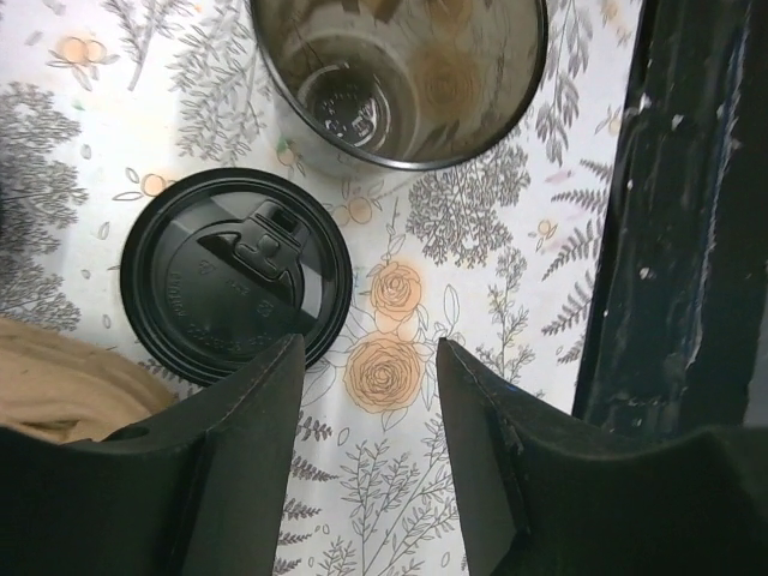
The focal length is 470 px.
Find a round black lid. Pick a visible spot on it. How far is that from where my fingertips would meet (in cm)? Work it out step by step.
Where the fingertips would meet: pixel (370, 349), depth ~ 14.9 cm
Round black lid: pixel (235, 291), depth ~ 20.6 cm
Ahead = object depth - fingertip depth = 20.6 - 14.9 = 5.7 cm
Right of the fingertips ~ -5.9 cm
Down from the fingertips ~ -1.9 cm
Total distance = sqrt(ahead**2 + right**2 + down**2) = sqrt(5.7**2 + (-5.9)**2 + (-1.9)**2) = 8.4 cm
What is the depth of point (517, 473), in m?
0.067
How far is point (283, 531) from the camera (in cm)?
22.3
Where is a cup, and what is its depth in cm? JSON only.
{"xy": [396, 72], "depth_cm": 22.7}
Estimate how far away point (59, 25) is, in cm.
18.9
